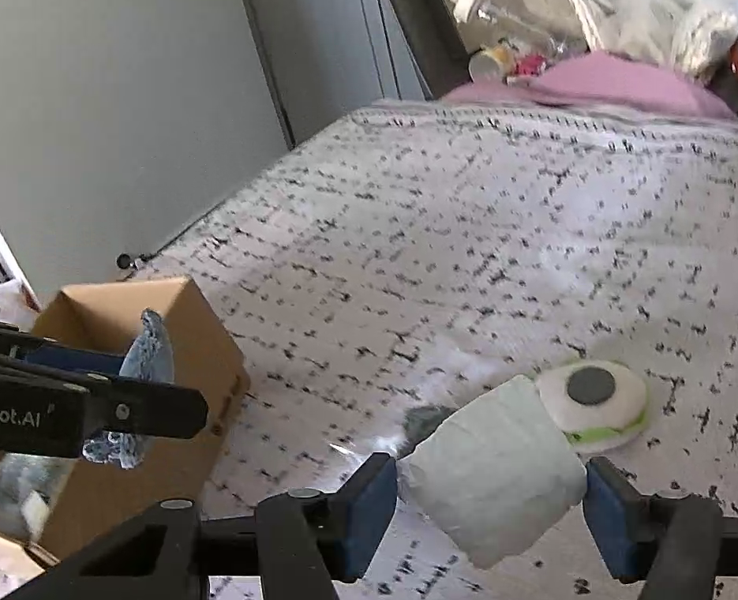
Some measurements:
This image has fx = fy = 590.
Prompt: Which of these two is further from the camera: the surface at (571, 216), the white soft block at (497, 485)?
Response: the surface at (571, 216)

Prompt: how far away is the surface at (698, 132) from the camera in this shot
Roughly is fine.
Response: around 50 centimetres

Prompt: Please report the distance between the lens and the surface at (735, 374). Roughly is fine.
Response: around 28 centimetres

